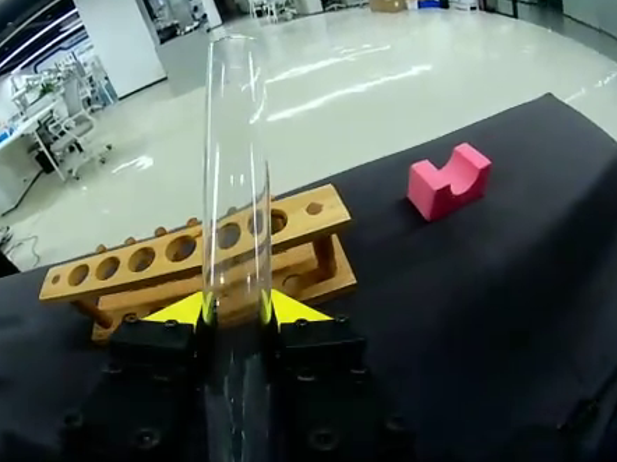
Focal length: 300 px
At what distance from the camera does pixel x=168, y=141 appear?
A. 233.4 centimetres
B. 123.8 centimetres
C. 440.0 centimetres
A. 233.4 centimetres
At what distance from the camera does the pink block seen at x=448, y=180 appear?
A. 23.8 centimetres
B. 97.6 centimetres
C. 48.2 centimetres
A. 23.8 centimetres
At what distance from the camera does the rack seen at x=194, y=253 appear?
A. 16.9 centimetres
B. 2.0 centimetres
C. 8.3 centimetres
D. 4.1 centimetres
A. 16.9 centimetres
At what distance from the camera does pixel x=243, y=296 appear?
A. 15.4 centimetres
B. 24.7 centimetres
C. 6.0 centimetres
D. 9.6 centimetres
D. 9.6 centimetres
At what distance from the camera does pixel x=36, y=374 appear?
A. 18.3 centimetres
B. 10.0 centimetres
A. 18.3 centimetres
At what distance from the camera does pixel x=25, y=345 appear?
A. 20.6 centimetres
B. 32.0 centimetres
A. 20.6 centimetres
